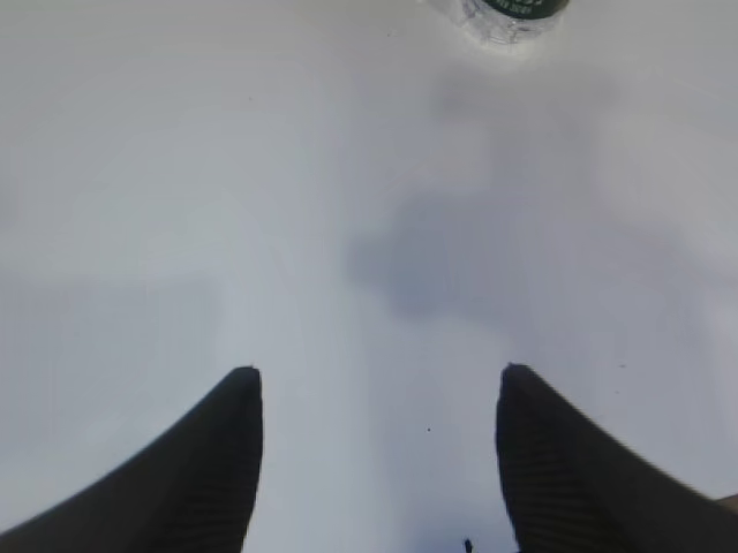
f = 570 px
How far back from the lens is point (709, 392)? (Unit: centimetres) 29.6
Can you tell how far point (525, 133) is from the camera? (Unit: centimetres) 31.7
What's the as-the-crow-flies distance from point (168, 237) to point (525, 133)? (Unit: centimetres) 19.9
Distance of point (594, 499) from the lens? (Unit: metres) 0.073
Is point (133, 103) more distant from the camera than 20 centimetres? Yep
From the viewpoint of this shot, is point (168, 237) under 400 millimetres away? Yep
